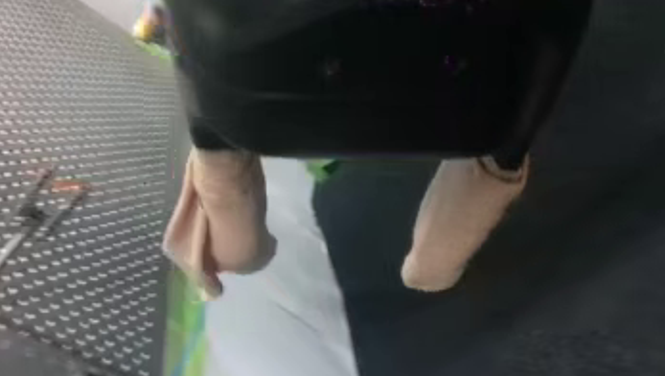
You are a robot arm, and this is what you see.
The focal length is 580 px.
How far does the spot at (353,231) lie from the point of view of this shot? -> 1.027 m
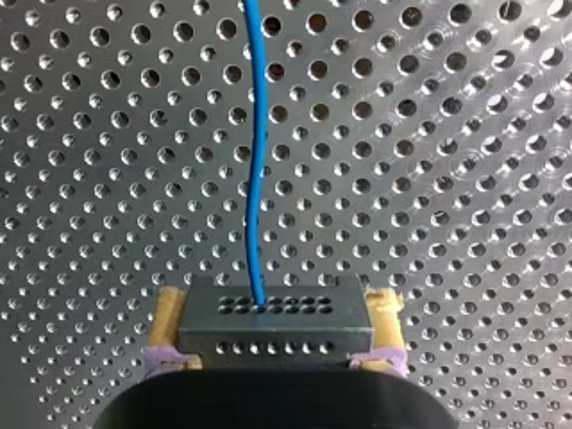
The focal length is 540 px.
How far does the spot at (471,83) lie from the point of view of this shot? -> 0.248 m
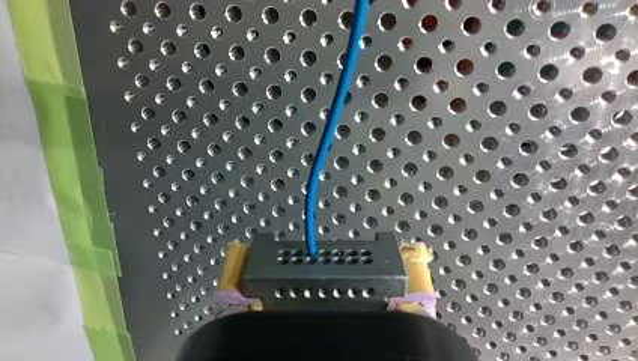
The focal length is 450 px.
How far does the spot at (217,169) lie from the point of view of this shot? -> 0.287 m
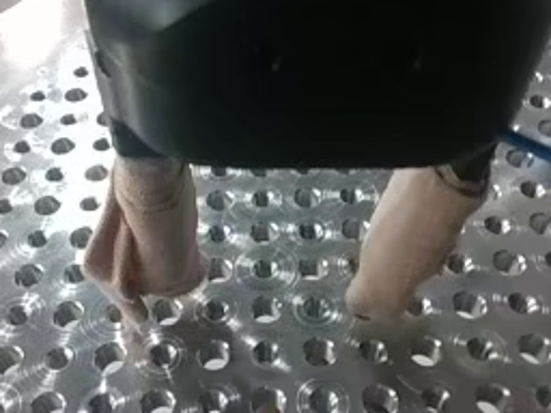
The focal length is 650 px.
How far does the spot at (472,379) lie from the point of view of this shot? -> 0.168 m
